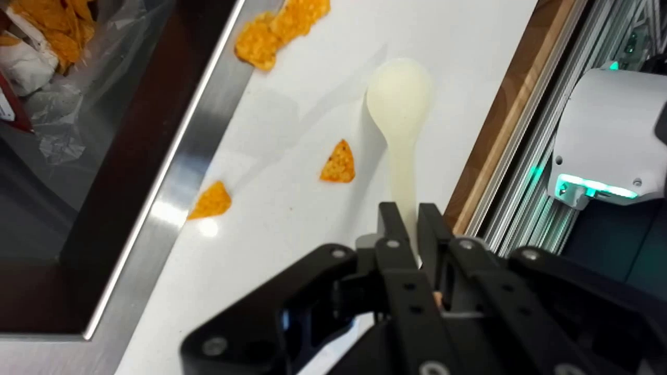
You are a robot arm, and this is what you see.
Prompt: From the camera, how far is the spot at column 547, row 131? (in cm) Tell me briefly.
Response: 42.9cm, roughly.

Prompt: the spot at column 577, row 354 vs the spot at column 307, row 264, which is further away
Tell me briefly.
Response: My answer is the spot at column 307, row 264.

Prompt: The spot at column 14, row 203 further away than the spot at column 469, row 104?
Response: yes

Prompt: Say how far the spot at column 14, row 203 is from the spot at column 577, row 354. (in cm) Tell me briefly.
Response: approx 42.7cm

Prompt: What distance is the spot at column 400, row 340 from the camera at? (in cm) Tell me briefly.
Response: Roughly 7.7cm from the viewpoint.

